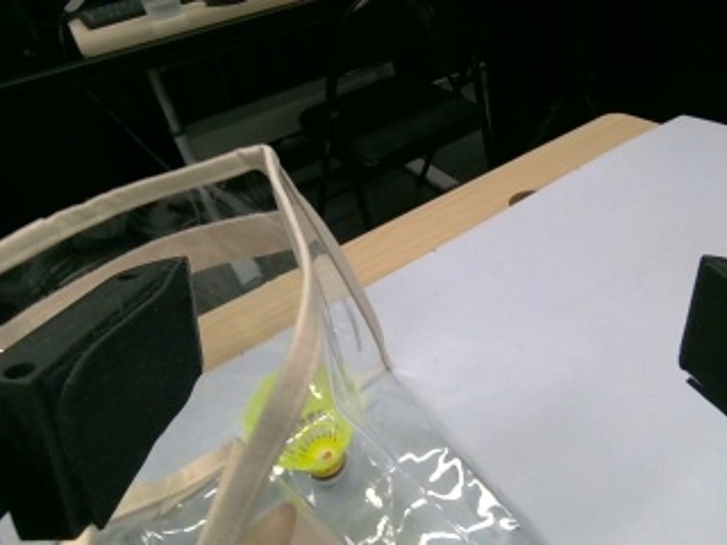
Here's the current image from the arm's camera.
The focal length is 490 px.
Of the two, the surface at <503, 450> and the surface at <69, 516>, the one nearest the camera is the surface at <69, 516>.
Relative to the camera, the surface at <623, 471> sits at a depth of 11.1 inches.
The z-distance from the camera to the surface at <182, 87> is 61.2 inches.
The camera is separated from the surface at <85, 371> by 2.5 inches.
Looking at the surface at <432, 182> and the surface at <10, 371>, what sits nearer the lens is the surface at <10, 371>.
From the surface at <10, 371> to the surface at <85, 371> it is 0.3 inches.
